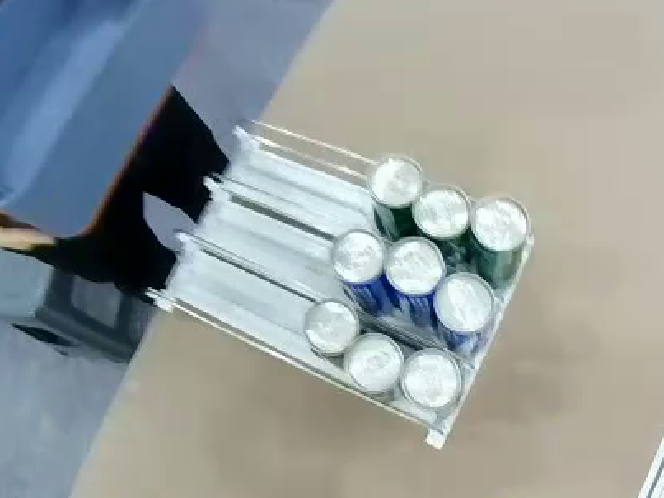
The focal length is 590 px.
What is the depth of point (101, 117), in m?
0.414
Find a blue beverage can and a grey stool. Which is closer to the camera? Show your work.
Blue beverage can: at (360, 251), depth ~ 52.4 cm
Grey stool: at (66, 312), depth ~ 139.7 cm
Depths: 52.4 < 139.7
Closer: blue beverage can
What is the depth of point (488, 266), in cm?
53.5
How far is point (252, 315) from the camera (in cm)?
68.0
